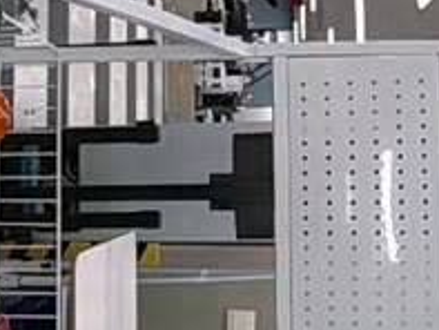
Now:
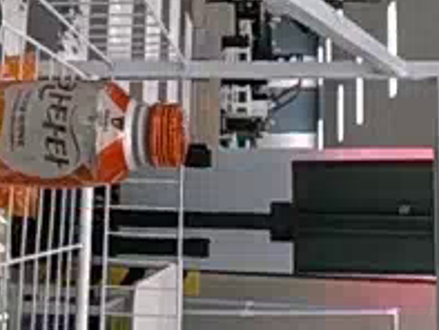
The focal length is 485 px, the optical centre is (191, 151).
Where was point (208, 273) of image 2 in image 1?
[166, 244]
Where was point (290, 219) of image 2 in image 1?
[229, 189]
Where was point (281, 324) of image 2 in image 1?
[236, 289]
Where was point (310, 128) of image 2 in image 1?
hidden
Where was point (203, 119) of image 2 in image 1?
[176, 95]
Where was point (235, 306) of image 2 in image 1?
[191, 274]
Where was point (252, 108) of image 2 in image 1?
[227, 83]
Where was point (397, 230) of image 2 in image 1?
hidden
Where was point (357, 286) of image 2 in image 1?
hidden
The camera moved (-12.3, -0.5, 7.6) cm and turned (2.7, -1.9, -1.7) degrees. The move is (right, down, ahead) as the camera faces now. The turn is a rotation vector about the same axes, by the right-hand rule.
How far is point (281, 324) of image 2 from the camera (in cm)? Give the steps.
In image 1: (236, 289)
Lens distortion: small
Corrected for the turn = (236, 289) rotated by (-2.7, 1.9, 1.7) degrees = (249, 316)
Shift in x = 249 − 281 = -32 px
Pixels from centre = 249 − 191 = 58 px
Depth = (focal length × move right − pixels from centre × move ahead) ÷ shift = (485 × (-12.3) − 58 × 7.6) ÷ (-32) = (-5965.5 − 440.8) ÷ (-32) = -6406.3 ÷ (-32) = 200.2 cm
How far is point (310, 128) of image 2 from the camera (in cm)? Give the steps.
In image 1: hidden, so can't triangulate
Depth by eye ≈ 752.8 cm
